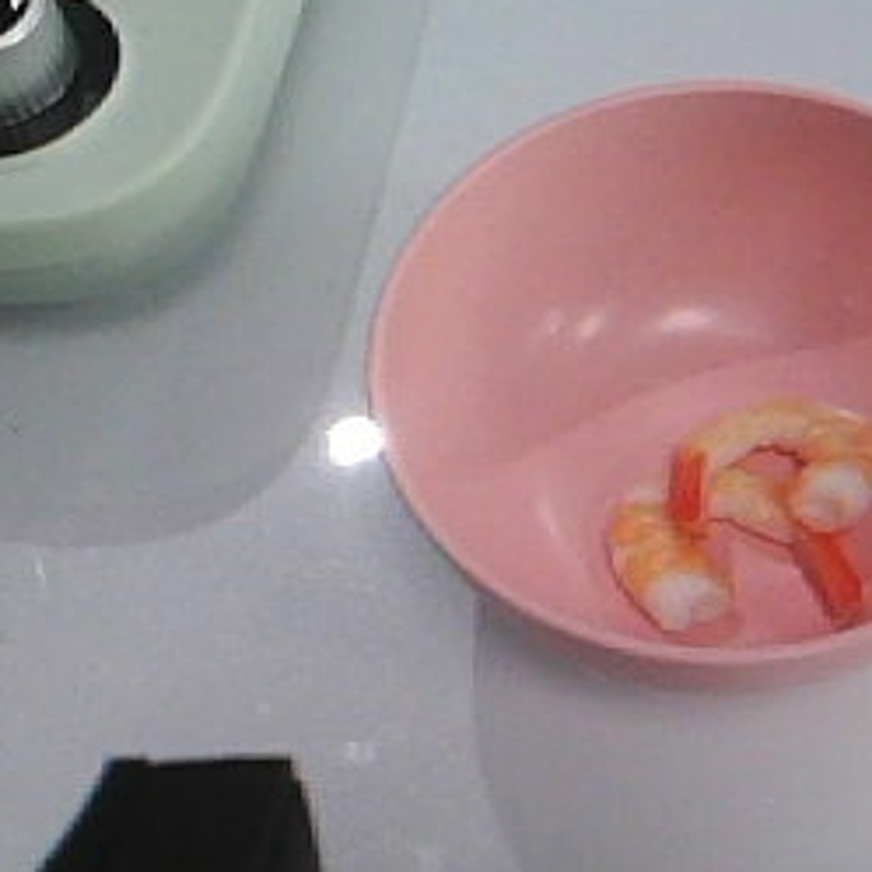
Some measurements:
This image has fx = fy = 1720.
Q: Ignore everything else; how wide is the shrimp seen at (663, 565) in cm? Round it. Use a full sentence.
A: The true width of the shrimp seen at (663, 565) is 2 centimeters.
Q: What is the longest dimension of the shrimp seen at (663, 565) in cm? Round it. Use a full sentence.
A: Measured along its longest side, the shrimp seen at (663, 565) is about 3 centimeters.
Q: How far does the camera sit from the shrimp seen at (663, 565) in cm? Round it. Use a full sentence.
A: Along the camera's viewing axis, the shrimp seen at (663, 565) is 35 centimeters out.
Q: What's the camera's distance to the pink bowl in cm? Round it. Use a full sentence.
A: Measured from the camera, the pink bowl is 37 centimeters away.
